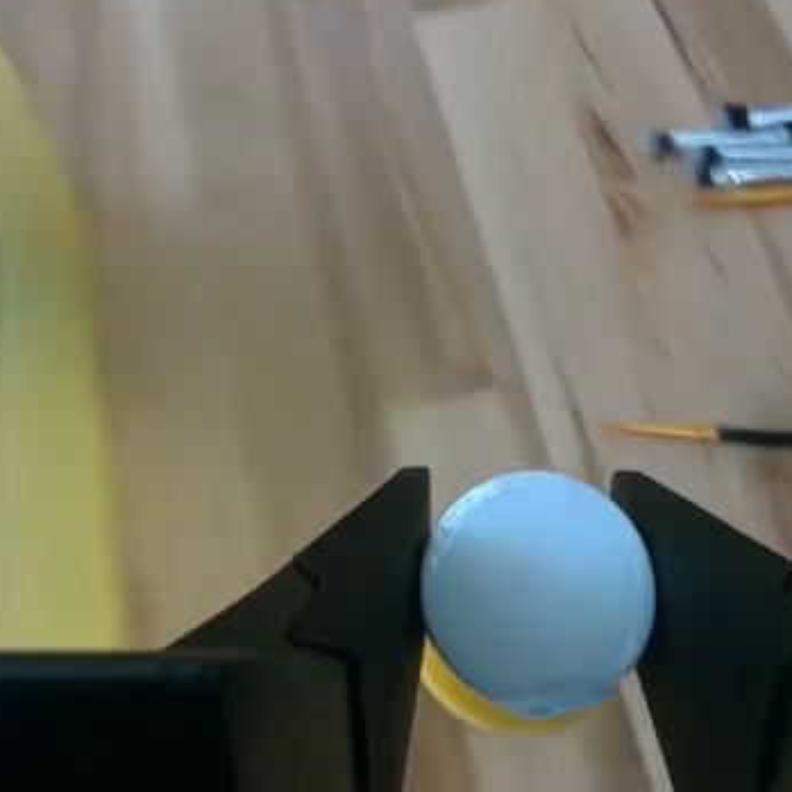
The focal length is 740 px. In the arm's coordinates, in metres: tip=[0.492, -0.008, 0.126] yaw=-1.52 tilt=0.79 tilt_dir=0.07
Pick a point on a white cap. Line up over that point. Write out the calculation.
White cap: pixel (538, 568)
Where the gripper would land: (529, 518)
Offset right in the image ≈ -0.001 m
Offset up in the image ≈ -0.012 m
Image right, in the arm's axes = (cos(yaw), sin(yaw)) = (cos(-1.52), sin(-1.52)) = (0.051, -0.999)
Image up, in the arm's axes = (-sin(yaw), cos(yaw)) = (0.999, 0.051)
Move = offset right * image right + offset up * image up = -0.001 * (0.051, -0.999) + (-0.012) * (0.999, 0.051) = (-0.012, 0.000) m
Target = tip + move = (0.492, -0.008) + (-0.012, 0.000) = (0.480, -0.008) m
Length of the move = sqrt((-0.012)^2 + 0.000^2) = 0.012 m
Lined up before moving (within 0.02 m)? 0.012 < 0.02, so yes
